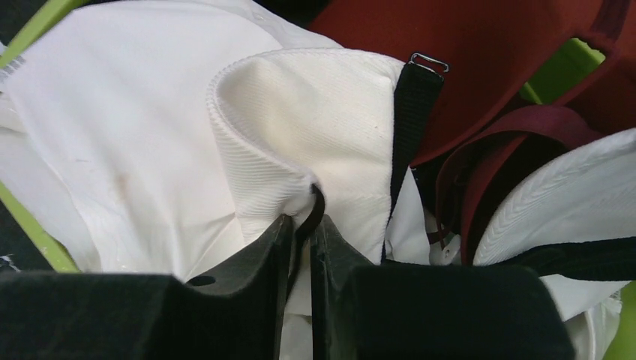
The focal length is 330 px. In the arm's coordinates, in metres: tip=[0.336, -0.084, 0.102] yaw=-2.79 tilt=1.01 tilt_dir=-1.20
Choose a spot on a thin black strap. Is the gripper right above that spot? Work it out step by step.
Thin black strap: at (599, 260)
Spot straight below the gripper: (300, 220)
Error right in the picture ≈ 0.115 m
Error up in the picture ≈ -0.015 m
Picture right, in the arm's axes = (cos(yaw), sin(yaw)) = (cos(-2.79), sin(-2.79)) = (-0.939, -0.344)
Picture up, in the arm's axes = (-sin(yaw), cos(yaw)) = (0.344, -0.939)
Move = error right * picture right + error up * picture up = 0.115 * (-0.939, -0.344) + (-0.015) * (0.344, -0.939) = (-0.113, -0.025) m
Goal = tip + move = (0.336, -0.084) + (-0.113, -0.025) = (0.223, -0.109) m
Length of the move = sqrt((-0.113)^2 + (-0.025)^2) = 0.116 m
Lined up (within 0.02 m)? 0.116 >= 0.02, so no
